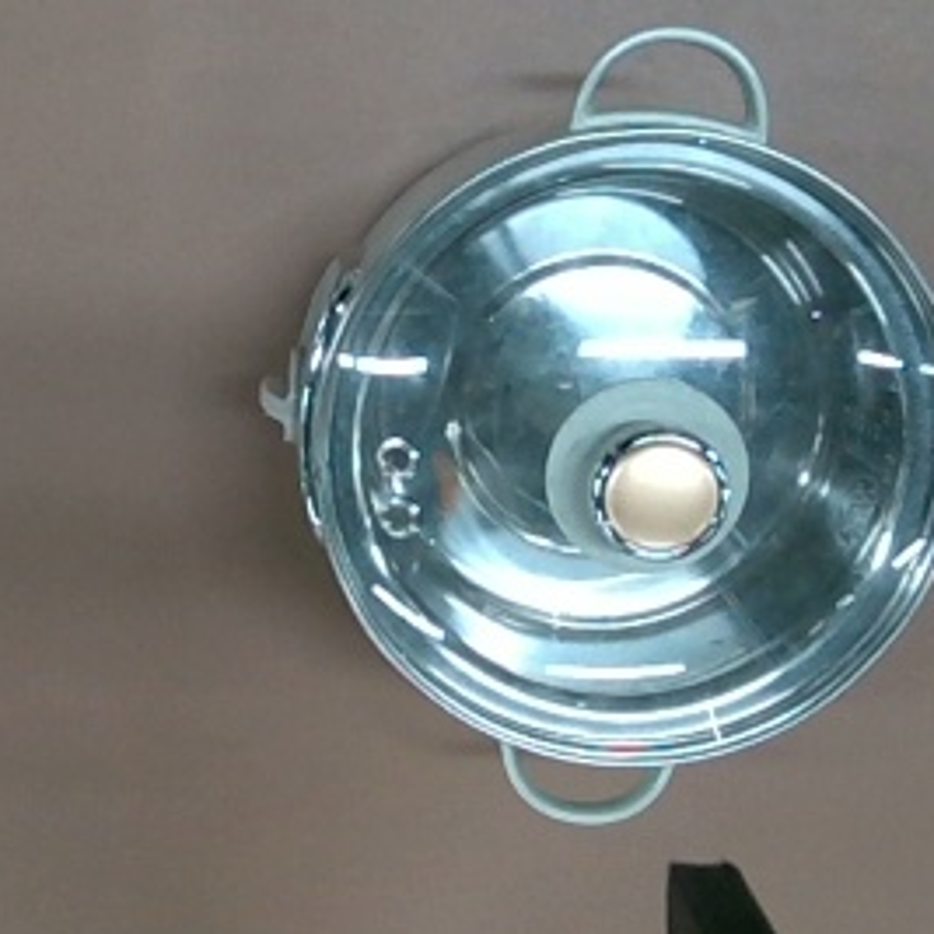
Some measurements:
(1) Would the part of the pot at [617, 407] be in the half of this photo touching the neighbouring image if the neighbour went on the left?
Solution: no
(2) Left or right: which direction should I push the pot at [617, 407] to close its gap with the photo's centre line?
Solution: left
